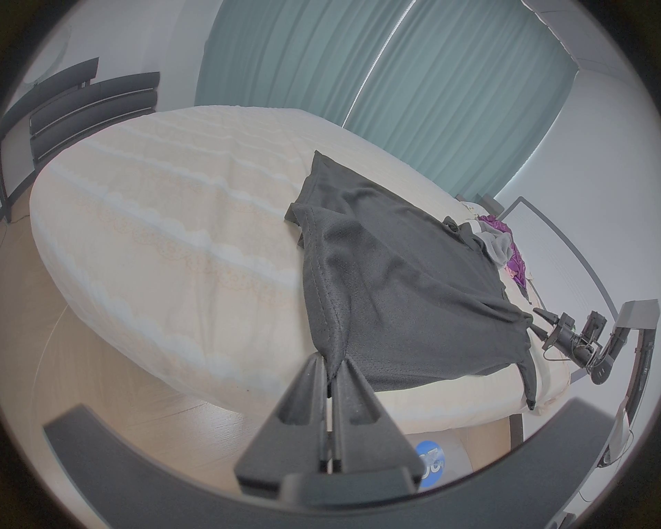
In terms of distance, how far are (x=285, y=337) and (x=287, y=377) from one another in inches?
1.02

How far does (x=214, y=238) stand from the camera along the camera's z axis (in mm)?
129

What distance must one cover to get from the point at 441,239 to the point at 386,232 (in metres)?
0.188

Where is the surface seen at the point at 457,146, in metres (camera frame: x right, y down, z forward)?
(1.147, -1.057, 1.214)

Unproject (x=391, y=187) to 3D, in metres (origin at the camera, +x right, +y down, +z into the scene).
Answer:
(0.157, -0.197, 0.427)

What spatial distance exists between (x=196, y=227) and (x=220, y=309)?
0.077 m

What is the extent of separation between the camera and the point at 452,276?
0.859 feet

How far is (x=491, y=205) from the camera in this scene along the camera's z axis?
52.02 inches

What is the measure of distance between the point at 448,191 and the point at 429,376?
1.981 meters

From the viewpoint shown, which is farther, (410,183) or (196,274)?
(410,183)

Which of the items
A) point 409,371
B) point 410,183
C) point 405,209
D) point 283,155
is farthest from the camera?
point 410,183

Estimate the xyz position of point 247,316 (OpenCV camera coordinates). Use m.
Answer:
(-0.055, 0.035, 0.109)

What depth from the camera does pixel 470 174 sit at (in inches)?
53.32

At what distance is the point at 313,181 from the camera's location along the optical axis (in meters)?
0.243

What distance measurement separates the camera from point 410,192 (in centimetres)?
50.5

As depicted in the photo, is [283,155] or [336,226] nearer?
[336,226]

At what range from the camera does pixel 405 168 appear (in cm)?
83.2

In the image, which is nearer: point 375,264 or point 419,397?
point 419,397

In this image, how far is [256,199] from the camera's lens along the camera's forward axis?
7.11 inches

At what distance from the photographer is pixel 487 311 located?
0.227 m

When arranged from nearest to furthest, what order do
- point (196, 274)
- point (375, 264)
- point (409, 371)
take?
point (196, 274)
point (409, 371)
point (375, 264)

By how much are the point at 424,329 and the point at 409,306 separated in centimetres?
2.9

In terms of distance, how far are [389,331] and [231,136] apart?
40.4 cm
